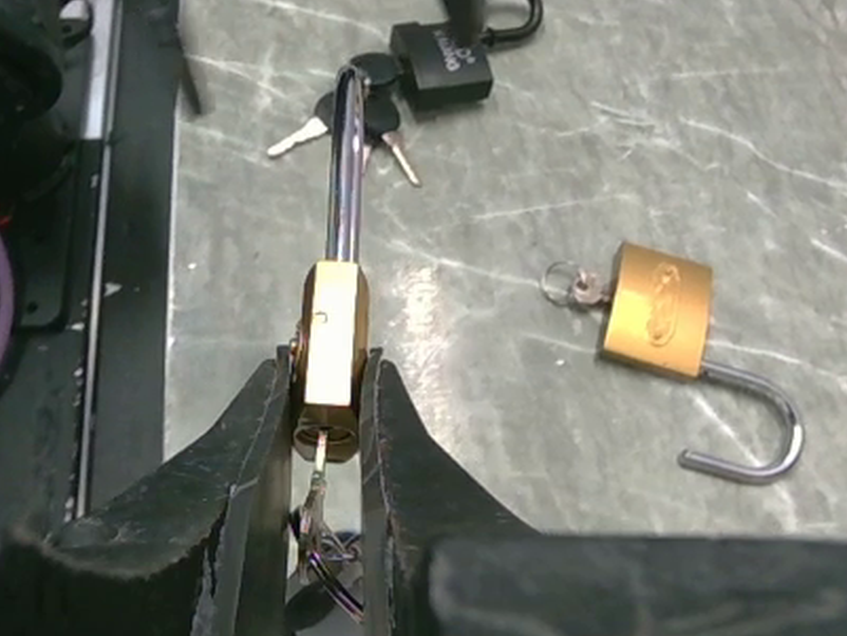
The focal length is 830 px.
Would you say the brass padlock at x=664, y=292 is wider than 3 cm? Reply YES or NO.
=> YES.
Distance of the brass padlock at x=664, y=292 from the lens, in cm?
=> The estimated depth of the brass padlock at x=664, y=292 from the camera is 43.9 cm.
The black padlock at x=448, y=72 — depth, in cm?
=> The camera is separated from the black padlock at x=448, y=72 by 48.0 cm.
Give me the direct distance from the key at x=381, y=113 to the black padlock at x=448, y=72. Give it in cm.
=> Going straight from the key at x=381, y=113 to the black padlock at x=448, y=72 covers 4.5 cm.
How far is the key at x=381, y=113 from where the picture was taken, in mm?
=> The camera is separated from the key at x=381, y=113 by 482 mm.
